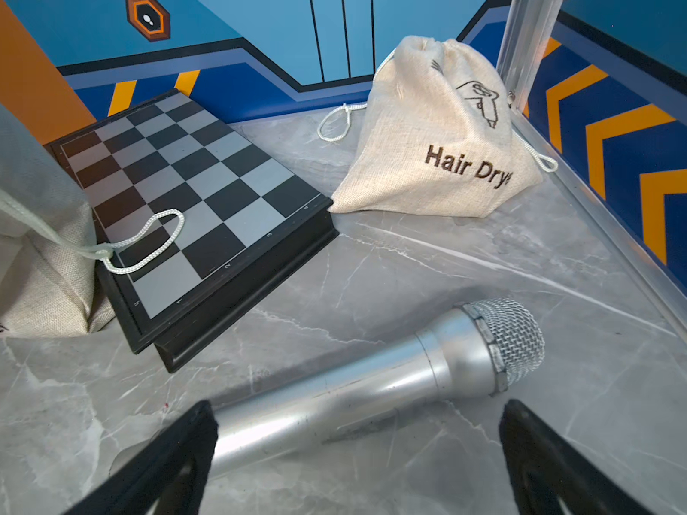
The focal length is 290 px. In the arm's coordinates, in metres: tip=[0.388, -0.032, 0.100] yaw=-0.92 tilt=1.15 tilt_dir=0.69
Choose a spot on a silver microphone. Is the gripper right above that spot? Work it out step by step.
Silver microphone: at (356, 392)
Going straight down, the gripper lands at: (371, 453)
Gap right in the image ≈ -0.006 m
Gap up in the image ≈ 0.021 m
Image right, in the arm's axes = (cos(yaw), sin(yaw)) = (cos(-0.92), sin(-0.92)) = (0.606, -0.796)
Image up, in the arm's axes = (-sin(yaw), cos(yaw)) = (0.796, 0.606)
Move = gap right * image right + gap up * image up = -0.006 * (0.606, -0.796) + 0.021 * (0.796, 0.606) = (0.013, 0.018) m
New position = tip + move = (0.388, -0.032) + (0.013, 0.018) = (0.401, -0.014) m
Distance to move = sqrt(0.013^2 + 0.018^2) = 0.022 m
Lined up (within 0.02 m)? 0.022 >= 0.02, so no
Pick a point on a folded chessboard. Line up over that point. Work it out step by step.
Folded chessboard: at (195, 178)
Going straight down, the gripper lands at: (371, 453)
Gap right in the image ≈ -0.155 m
Gap up in the image ≈ 0.194 m
Image right, in the arm's axes = (cos(yaw), sin(yaw)) = (cos(-0.92), sin(-0.92)) = (0.606, -0.796)
Image up, in the arm's axes = (-sin(yaw), cos(yaw)) = (0.796, 0.606)
Move = gap right * image right + gap up * image up = -0.155 * (0.606, -0.796) + 0.194 * (0.796, 0.606) = (0.060, 0.241) m
New position = tip + move = (0.388, -0.032) + (0.060, 0.241) = (0.448, 0.209) m
Distance to move = sqrt(0.060^2 + 0.241^2) = 0.248 m
Lined up to begin with (within 0.02 m)? 0.248 >= 0.02, so no
